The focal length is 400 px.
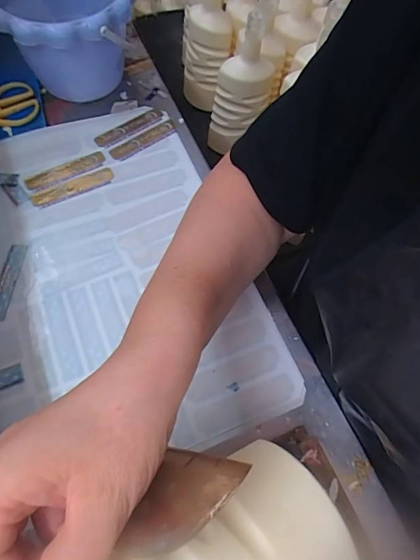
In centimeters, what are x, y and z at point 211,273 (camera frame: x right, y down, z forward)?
(0.1, -0.4, 25.9)

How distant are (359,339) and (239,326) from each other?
0.463 ft

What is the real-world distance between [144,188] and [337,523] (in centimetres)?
36.9

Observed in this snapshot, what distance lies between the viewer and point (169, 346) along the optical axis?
21.0 centimetres

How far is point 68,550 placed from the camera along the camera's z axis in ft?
0.543

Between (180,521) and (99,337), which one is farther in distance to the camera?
(99,337)

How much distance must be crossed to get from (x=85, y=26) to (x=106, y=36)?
0.075 feet

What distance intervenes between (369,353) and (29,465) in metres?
0.208

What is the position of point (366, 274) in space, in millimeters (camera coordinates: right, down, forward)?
(103, -4, 265)

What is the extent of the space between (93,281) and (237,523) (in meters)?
0.266

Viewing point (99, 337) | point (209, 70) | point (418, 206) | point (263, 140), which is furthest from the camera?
point (209, 70)

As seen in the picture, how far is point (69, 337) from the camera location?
0.379 metres

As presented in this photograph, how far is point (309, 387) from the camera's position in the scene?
1.224ft

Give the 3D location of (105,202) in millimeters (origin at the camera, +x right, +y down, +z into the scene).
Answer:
(-116, -86, 448)

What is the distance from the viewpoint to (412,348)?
24.1 cm

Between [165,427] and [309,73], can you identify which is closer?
[165,427]

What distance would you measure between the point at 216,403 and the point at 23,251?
9.87 inches

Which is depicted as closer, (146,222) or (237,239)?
(237,239)

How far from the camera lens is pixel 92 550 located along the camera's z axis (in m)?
0.167

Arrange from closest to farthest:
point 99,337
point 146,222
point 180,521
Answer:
1. point 180,521
2. point 99,337
3. point 146,222

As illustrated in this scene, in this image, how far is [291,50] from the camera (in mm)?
769

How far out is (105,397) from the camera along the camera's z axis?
187mm

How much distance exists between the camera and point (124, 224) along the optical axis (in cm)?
43.8
